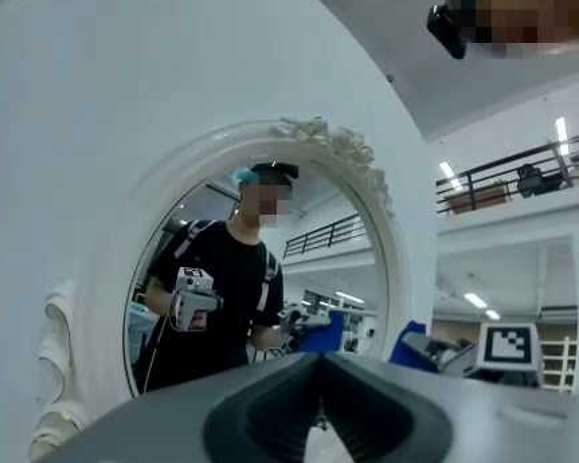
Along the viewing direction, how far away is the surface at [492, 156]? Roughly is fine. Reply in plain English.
About 3.0 meters.
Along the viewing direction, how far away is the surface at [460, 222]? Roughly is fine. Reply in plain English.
About 2.1 meters.
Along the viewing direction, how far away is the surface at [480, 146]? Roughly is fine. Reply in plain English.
About 3.1 meters.
